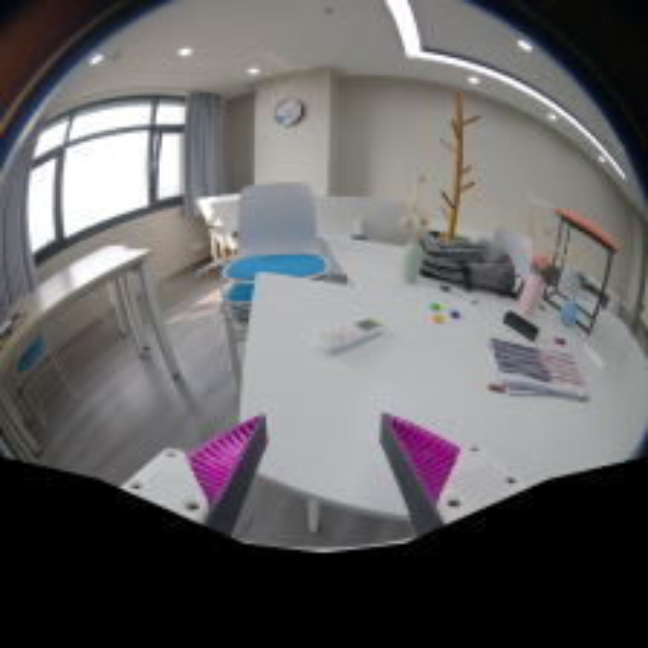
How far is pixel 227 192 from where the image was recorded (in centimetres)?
316.8

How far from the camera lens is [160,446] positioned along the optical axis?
1.024 metres

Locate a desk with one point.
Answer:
[82,290]

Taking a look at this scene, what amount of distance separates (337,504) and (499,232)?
1.988 meters

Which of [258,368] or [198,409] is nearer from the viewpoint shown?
[258,368]

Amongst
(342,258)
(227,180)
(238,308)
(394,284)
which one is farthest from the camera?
(227,180)

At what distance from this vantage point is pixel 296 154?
232.8 centimetres

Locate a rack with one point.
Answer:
(588, 267)

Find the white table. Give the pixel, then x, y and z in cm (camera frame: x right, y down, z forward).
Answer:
(406, 363), at (16.4, 8.0, 48.5)

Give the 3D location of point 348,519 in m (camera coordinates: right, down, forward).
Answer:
(0.102, 0.823, 0.817)

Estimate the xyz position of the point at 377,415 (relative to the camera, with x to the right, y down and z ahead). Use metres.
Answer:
(0.083, 0.144, 0.374)

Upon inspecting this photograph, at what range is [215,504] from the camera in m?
0.067

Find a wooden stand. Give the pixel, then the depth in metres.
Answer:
(458, 160), 1.055 metres

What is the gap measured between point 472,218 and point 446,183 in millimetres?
503

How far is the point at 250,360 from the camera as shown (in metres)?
0.479

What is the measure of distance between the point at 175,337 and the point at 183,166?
2.076 metres

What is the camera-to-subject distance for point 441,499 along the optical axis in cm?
6.6

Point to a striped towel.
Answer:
[539,368]

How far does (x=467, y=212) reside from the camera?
2.376 meters

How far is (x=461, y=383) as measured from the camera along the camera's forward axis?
1.411 ft

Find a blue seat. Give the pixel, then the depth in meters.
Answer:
(279,256), 1.246 meters

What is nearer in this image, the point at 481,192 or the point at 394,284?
the point at 394,284

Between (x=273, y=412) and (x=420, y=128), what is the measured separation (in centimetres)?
308.3
